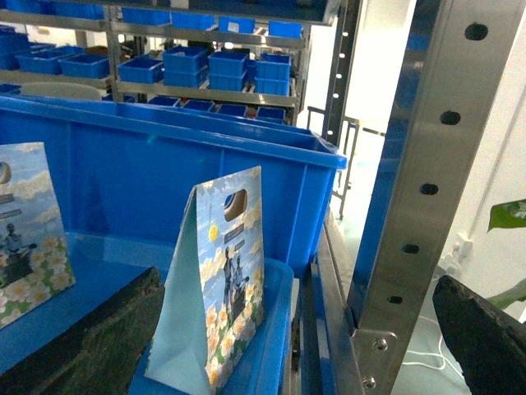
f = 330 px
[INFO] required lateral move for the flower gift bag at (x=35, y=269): left
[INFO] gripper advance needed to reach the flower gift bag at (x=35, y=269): 16.4 centimetres
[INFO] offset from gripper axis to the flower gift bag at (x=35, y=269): 24.2 centimetres left / 14.3 centimetres down
